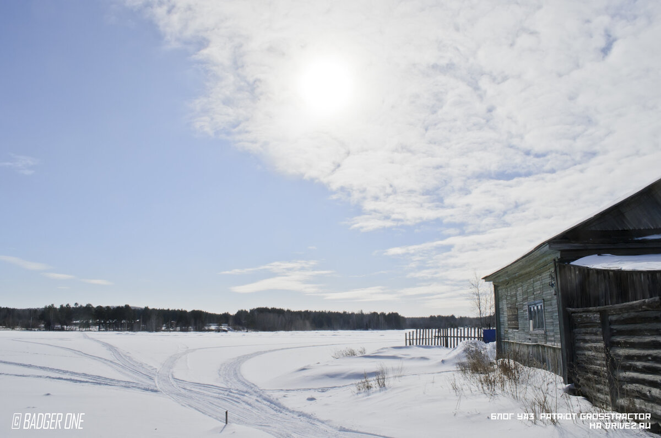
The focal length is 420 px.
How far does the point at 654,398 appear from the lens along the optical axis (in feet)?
21.3

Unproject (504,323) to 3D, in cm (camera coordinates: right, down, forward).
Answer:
(679, 407, 1641)

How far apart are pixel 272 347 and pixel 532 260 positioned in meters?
26.1

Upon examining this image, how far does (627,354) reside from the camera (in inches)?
286

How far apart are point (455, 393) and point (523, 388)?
162 centimetres

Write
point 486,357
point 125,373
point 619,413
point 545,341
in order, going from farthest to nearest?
point 125,373
point 486,357
point 545,341
point 619,413

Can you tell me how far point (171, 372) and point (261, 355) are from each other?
29.5ft

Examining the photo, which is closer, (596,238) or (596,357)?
(596,357)

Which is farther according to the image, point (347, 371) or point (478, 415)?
point (347, 371)

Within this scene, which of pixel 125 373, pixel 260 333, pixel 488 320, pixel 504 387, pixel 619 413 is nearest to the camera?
pixel 619 413

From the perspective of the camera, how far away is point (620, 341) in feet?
24.7

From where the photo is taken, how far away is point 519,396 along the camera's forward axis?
8820 mm

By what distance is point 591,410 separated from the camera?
779cm

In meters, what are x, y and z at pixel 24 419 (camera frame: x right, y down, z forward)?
(-6.70, 4.39, 9.20)

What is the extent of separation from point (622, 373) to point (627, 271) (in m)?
1.95

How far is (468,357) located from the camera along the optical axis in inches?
573

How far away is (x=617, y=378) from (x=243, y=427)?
7.38m

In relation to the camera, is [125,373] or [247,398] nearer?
[247,398]

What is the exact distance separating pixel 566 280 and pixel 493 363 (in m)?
3.73

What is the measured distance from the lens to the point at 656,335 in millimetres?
6562

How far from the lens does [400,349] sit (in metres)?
23.1

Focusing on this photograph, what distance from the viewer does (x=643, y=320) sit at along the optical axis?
22.7 feet

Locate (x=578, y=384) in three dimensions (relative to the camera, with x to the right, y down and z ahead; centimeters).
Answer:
(546, 364, 924)
